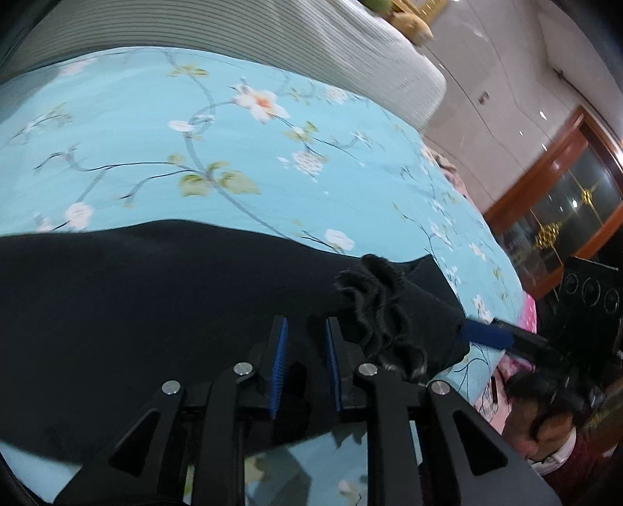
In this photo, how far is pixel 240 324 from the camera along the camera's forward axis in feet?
0.43

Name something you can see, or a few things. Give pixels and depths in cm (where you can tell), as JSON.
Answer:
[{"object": "blue flowered bedsheet", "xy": [194, 117], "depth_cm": 25.4}, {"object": "wooden cabinet", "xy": [564, 187]}]

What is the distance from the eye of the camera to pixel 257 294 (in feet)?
0.47

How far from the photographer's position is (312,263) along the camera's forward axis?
0.570ft

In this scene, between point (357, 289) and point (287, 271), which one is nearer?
point (357, 289)

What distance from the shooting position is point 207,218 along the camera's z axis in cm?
19.0

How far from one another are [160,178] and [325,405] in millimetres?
229

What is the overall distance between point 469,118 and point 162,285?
1653 millimetres

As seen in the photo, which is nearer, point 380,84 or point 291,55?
point 291,55

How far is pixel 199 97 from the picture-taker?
27.3 cm

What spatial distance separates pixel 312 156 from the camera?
0.33 meters

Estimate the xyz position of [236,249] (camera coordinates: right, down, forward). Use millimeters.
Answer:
(-46, -8, 157)

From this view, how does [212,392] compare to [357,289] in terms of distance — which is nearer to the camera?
[212,392]

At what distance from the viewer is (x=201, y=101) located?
10.74 inches

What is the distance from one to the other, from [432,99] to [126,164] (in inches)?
38.80

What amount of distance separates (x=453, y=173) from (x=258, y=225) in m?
1.43

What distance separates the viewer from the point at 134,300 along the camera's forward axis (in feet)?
0.37

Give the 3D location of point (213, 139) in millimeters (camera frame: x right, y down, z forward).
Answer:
(-112, -150, 250)
